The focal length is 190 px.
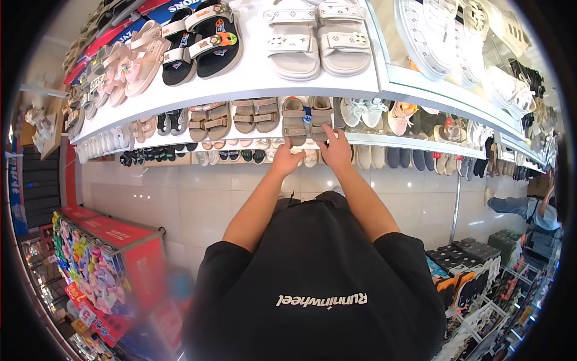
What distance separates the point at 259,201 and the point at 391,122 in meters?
0.699

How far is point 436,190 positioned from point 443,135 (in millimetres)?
1114

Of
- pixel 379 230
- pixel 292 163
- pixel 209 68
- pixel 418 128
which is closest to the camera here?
pixel 209 68

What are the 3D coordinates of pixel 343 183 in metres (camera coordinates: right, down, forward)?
(0.157, 0.008, 0.509)

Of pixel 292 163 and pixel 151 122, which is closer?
pixel 292 163

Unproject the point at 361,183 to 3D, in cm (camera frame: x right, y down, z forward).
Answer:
(19.8, 0.9, 47.7)

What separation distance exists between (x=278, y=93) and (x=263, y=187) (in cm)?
27.3

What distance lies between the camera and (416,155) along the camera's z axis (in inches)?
44.56

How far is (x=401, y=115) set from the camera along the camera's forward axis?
65.7 centimetres

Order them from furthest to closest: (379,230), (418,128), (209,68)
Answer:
(418,128) → (379,230) → (209,68)

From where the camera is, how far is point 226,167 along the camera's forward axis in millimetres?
1510

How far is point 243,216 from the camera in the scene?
434 mm

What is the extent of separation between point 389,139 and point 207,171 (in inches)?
57.28

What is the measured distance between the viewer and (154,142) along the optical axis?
27.77 inches

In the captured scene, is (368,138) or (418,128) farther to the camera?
(418,128)

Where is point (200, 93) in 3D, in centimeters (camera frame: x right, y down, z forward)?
(-13.9, -13.7, 24.4)

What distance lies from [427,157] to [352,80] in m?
1.336

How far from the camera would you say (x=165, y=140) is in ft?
2.300

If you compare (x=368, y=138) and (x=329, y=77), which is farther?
(x=368, y=138)

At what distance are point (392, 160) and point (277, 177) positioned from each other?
97.8 centimetres

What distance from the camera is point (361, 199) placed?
45.1 cm

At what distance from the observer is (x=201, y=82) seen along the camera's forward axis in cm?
24.1

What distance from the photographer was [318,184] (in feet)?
4.940
